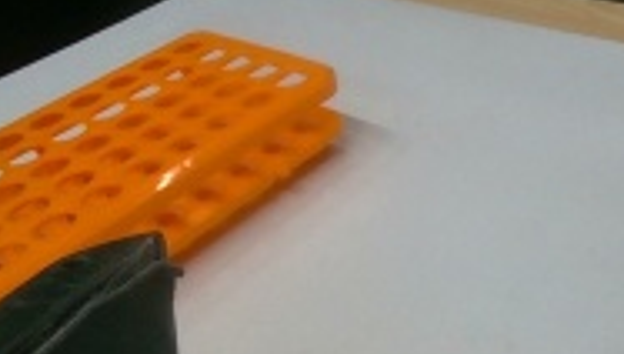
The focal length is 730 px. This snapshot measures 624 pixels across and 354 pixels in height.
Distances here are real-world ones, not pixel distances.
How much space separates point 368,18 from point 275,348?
0.323 metres

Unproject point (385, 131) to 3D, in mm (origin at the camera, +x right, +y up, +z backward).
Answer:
(43, 26, -417)

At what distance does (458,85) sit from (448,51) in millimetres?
47

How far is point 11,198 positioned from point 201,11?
31.4 cm

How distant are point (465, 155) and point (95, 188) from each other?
17.9 cm

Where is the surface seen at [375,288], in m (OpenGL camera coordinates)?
(0.028, -0.048, -0.313)

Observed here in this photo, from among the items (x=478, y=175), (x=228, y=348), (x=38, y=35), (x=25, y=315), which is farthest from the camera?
(x=38, y=35)

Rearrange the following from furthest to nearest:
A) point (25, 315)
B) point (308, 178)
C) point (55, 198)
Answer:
point (308, 178)
point (55, 198)
point (25, 315)

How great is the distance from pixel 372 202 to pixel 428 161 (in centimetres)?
4.1

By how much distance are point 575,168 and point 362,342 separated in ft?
0.469

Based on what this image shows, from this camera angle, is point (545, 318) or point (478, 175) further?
point (478, 175)

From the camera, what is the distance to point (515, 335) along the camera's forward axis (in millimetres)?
271

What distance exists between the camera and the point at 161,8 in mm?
659

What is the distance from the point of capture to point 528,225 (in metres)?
0.321

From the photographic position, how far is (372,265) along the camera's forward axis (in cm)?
32.5

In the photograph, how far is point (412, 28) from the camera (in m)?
0.524

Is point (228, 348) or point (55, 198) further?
point (55, 198)

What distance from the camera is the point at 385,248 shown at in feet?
1.093

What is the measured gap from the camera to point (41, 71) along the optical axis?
59.6cm

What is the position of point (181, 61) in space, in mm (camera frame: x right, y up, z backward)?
(-70, 64, -434)

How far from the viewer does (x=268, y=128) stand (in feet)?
1.191

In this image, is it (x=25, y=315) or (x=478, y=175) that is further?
(x=478, y=175)

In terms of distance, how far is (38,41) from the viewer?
1.226 m
